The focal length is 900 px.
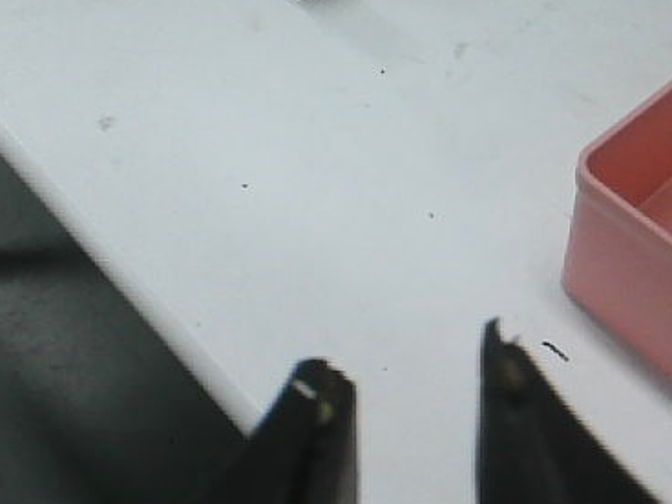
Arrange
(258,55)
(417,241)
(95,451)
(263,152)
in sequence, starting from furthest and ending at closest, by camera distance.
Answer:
(95,451)
(258,55)
(263,152)
(417,241)

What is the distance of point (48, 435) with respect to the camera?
1211 millimetres

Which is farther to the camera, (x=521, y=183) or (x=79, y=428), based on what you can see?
(x=79, y=428)

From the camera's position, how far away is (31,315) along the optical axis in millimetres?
1305

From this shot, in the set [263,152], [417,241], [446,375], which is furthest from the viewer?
[263,152]

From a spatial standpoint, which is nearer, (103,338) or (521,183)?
(521,183)

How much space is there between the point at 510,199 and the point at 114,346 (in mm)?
878

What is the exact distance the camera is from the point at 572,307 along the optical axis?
1.553 feet

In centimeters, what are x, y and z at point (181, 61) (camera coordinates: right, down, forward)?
(-9.7, -12.1, 56.8)

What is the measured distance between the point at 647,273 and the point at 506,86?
0.199m

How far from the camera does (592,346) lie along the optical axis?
1.514 feet

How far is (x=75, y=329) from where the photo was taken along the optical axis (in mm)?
1291

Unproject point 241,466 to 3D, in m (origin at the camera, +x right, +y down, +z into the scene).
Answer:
(-0.009, 0.020, 0.088)

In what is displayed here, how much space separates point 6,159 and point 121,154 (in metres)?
0.068

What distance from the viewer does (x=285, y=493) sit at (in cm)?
8.2

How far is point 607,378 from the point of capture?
0.452 meters

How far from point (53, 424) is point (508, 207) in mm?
881

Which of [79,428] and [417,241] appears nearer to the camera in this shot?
[417,241]

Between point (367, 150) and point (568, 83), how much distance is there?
0.141 m

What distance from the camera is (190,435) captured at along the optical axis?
1.206 meters

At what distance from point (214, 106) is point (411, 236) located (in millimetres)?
149

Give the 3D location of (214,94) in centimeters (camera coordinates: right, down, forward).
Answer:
(-7.5, -9.7, 55.3)

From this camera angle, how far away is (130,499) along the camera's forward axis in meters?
1.165
